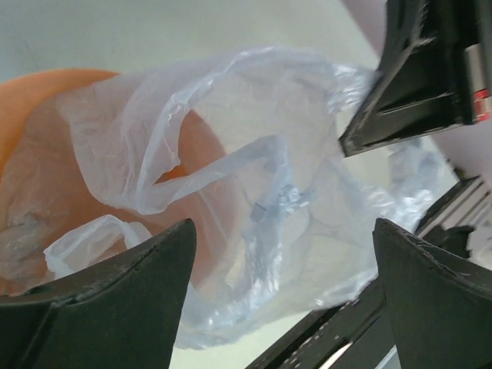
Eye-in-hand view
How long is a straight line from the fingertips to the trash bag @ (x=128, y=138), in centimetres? 14.0 centimetres.
